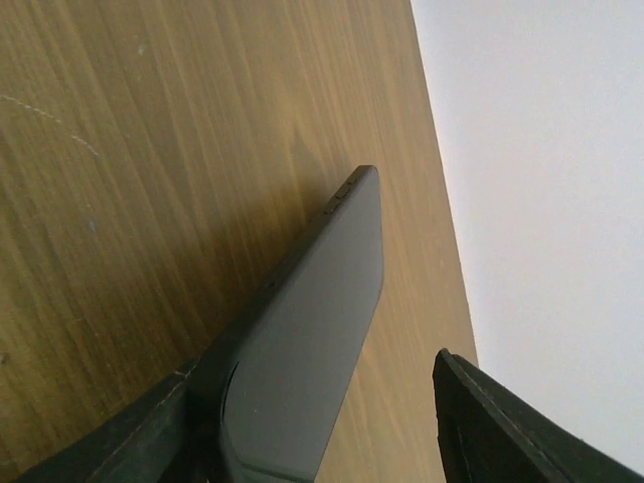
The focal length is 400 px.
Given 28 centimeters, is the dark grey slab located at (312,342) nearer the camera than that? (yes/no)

Yes

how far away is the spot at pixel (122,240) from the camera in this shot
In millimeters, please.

101

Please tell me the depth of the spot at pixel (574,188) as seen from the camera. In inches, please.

14.0

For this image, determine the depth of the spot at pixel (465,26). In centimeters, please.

34.7

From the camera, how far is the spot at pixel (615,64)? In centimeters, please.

30.8

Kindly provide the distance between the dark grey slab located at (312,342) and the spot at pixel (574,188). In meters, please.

0.338

